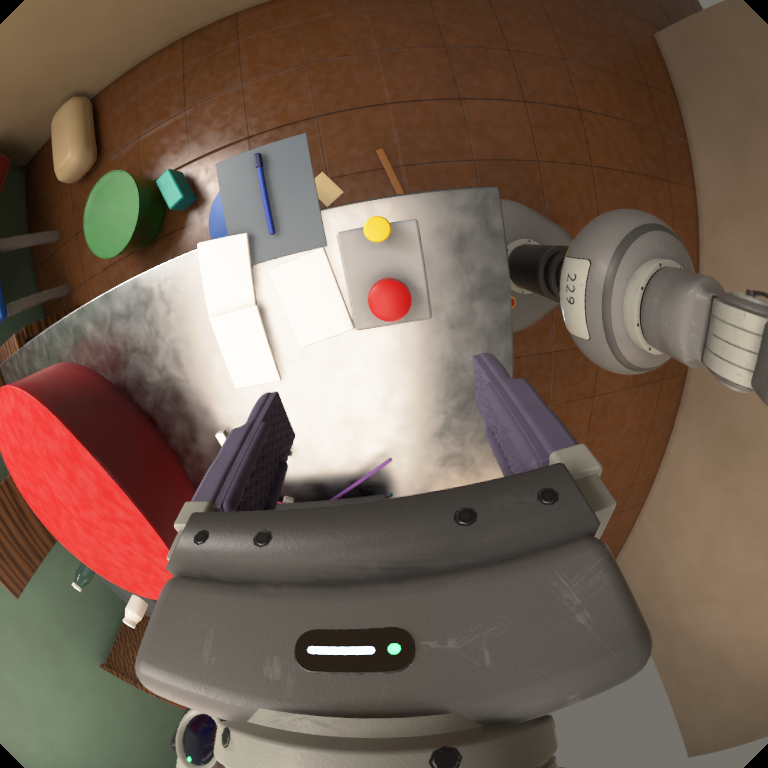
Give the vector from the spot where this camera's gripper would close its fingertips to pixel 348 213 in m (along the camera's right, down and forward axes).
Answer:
(-0.058, -0.300, 0.335)

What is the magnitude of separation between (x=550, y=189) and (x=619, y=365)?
41.12 inches

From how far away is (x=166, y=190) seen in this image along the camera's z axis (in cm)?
93.6

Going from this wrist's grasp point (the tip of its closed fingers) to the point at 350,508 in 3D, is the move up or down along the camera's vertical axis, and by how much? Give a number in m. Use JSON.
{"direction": "down", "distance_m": 0.020}

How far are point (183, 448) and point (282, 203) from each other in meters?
0.630

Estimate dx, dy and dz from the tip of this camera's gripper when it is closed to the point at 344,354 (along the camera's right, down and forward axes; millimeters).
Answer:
(-72, -63, 443)

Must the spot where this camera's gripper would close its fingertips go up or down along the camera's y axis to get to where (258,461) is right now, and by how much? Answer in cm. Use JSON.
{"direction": "down", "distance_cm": 2.4}

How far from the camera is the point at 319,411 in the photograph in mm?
648

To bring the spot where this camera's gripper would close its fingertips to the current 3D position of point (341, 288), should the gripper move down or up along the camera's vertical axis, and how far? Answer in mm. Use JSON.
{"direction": "up", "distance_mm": 177}

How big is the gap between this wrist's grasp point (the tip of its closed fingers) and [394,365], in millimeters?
456

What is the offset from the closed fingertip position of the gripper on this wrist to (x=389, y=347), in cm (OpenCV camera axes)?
(1.3, -7.5, 43.8)

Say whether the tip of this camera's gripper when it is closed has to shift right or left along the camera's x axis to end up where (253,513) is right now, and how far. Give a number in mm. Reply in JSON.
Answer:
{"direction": "left", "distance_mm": 28}

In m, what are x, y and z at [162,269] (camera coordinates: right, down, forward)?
(-0.455, -0.235, 0.511)

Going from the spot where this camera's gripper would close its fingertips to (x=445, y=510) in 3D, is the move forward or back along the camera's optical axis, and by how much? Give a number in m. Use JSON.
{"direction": "back", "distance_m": 0.094}

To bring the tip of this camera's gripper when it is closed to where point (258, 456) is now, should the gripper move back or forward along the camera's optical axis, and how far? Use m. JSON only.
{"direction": "back", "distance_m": 0.037}

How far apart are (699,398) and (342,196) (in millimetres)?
2377

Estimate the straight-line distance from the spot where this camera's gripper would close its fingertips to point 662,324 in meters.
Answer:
0.451

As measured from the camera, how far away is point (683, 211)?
101.7 cm

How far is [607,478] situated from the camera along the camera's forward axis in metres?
1.762

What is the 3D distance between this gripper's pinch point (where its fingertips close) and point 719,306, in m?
0.436
